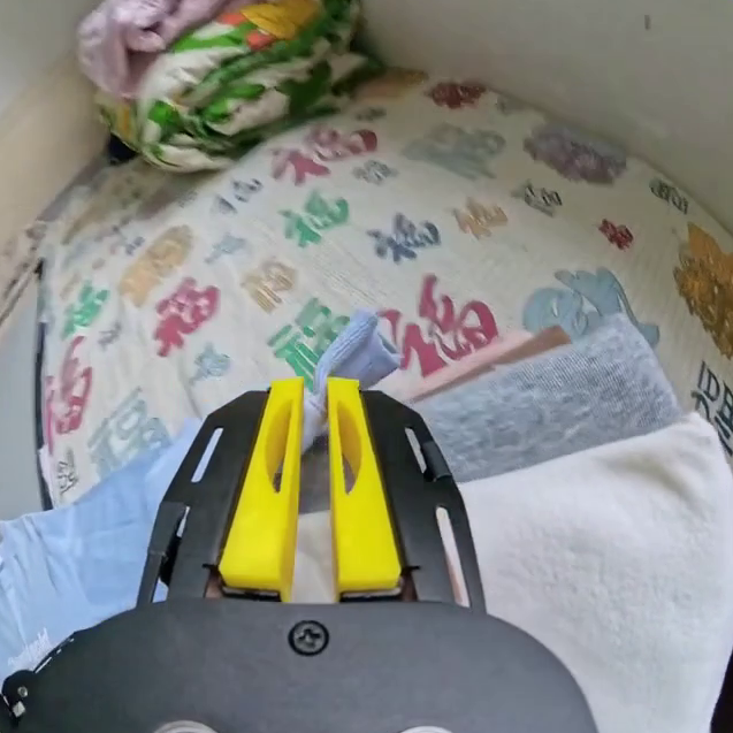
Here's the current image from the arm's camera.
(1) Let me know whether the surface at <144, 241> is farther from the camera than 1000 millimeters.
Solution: no
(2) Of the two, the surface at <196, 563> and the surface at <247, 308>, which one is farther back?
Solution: the surface at <247, 308>
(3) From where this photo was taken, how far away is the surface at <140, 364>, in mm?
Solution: about 396 millimeters
